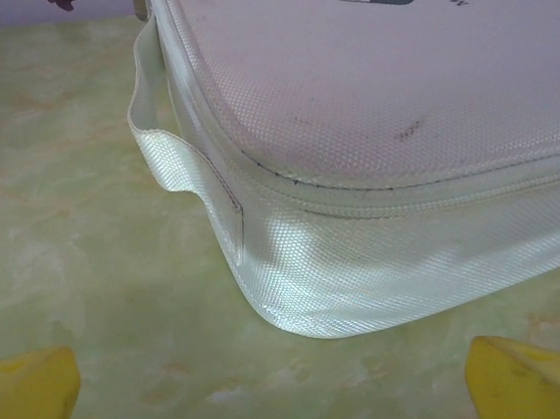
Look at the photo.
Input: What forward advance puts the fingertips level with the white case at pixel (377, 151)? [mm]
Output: 33 mm from the fingertips.
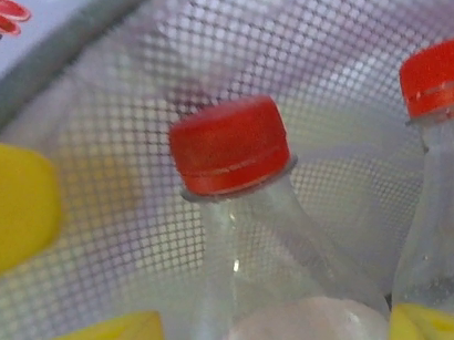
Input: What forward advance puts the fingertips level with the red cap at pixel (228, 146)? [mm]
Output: 24 mm from the fingertips.
